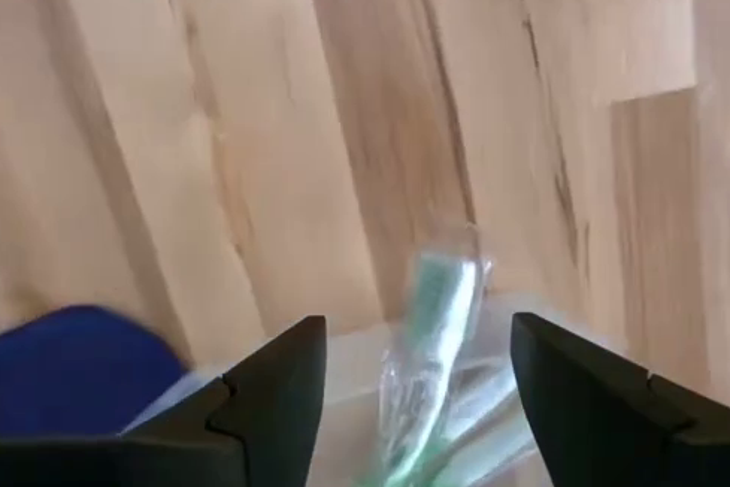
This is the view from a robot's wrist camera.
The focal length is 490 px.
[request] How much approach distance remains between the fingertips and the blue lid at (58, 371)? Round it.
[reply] about 3 inches
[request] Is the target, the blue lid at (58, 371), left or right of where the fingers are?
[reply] left
